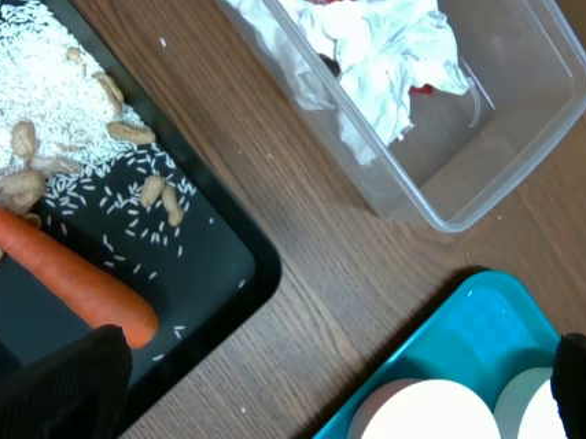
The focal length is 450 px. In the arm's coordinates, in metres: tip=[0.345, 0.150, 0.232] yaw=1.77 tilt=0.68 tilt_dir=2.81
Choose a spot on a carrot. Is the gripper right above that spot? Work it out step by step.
Carrot: at (102, 301)
Going straight down, the gripper lands at: (214, 276)
Offset right in the image ≈ -0.068 m
Offset up in the image ≈ -0.012 m
Image right, in the arm's axes = (cos(yaw), sin(yaw)) = (cos(1.77), sin(1.77)) = (-0.198, 0.980)
Image up, in the arm's axes = (-sin(yaw), cos(yaw)) = (-0.980, -0.198)
Move = offset right · image right + offset up · image up = -0.068 · (-0.198, 0.980) + (-0.012) · (-0.980, -0.198) = (0.025, -0.064) m
Goal = tip + move = (0.345, 0.150) + (0.025, -0.064) = (0.370, 0.086) m
Length of the move = √(0.025² + (-0.064)²) = 0.069 m
Lined up (within 0.02 m)? 0.069 ≥ 0.02, so no
